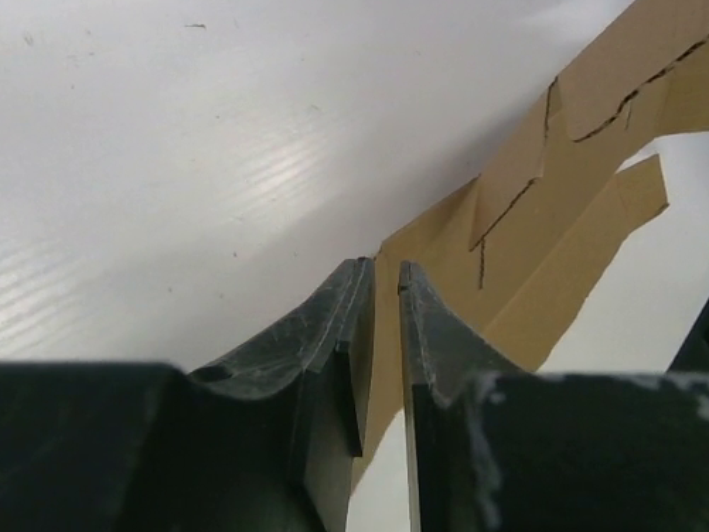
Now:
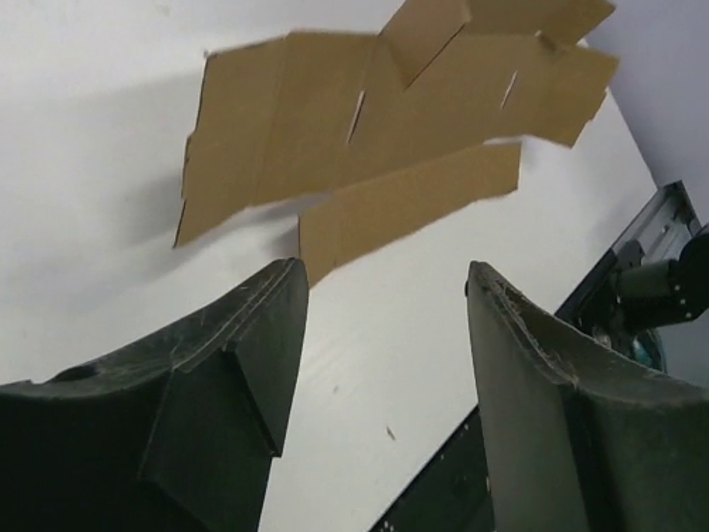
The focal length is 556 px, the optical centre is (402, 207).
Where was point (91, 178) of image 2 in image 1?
[127, 269]
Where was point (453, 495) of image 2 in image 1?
out of view
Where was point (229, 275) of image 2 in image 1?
hidden
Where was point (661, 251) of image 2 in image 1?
out of view
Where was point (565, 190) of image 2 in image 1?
[687, 179]
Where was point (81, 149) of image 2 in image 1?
[112, 231]
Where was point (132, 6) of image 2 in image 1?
[162, 28]
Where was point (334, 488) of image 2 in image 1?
out of view
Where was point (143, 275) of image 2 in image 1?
hidden
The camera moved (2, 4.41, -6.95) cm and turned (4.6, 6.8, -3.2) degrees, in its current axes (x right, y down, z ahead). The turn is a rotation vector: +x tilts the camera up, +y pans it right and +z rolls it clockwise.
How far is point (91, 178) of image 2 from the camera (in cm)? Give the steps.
Same point in image 1: (127, 269)
Lens distortion: small
Corrected for the turn = (127, 269) rotated by (-4.6, -6.8, 3.2) degrees = (31, 302)
Disparity in y = 302 − 178 = 124 px
Pixels from centre = 302 − 207 = 95 px
Depth = (focal length × move down − pixels from centre × move ahead) ÷ disparity = (556 × 4.41 − 95 × (-6.95)) ÷ 124 = (2451.96 − (-660.25)) ÷ 124 = 3112.21 ÷ 124 = 25.1 cm
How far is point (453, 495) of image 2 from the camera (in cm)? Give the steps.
Same point in image 1: out of view, so can't triangulate
Depth by eye ≈ 33.7 cm
